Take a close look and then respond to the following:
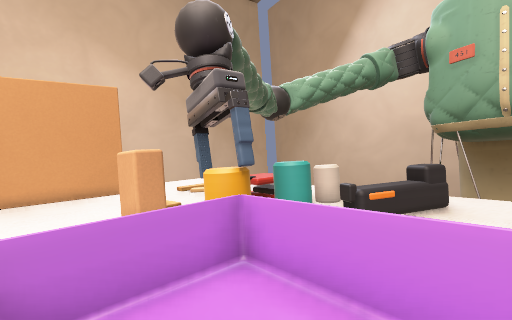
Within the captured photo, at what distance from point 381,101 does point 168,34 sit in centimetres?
209.9

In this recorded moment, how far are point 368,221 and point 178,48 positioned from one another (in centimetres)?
279.4

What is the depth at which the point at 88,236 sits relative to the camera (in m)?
0.18

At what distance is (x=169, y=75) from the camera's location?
0.36 metres

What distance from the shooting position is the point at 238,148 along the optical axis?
0.31 metres

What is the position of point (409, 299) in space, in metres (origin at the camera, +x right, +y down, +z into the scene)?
(0.089, 0.081, 0.147)

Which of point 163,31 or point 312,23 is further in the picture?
point 312,23

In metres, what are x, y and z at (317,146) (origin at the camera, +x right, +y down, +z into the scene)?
(0.673, -0.148, 2.776)

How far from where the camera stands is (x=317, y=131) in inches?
108.77

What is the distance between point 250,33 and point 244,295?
10.882 feet

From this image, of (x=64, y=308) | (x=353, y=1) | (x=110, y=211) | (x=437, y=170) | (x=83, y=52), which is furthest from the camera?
(x=353, y=1)

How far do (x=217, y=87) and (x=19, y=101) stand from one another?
2.553 ft

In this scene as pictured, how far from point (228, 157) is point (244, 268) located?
264.6cm

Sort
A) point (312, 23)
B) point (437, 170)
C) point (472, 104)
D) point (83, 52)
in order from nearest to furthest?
point (437, 170) < point (472, 104) < point (83, 52) < point (312, 23)

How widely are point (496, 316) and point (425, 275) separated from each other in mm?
30

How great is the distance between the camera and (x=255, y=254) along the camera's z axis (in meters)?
0.25

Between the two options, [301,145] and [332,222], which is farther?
[301,145]

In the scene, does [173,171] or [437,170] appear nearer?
[437,170]

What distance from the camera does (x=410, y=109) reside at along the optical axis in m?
2.00

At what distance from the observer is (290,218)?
0.21m

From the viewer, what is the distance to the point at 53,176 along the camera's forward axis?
78.9 cm

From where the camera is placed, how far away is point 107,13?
7.204 feet

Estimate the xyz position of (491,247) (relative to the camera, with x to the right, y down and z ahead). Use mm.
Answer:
(110, 41, 118)
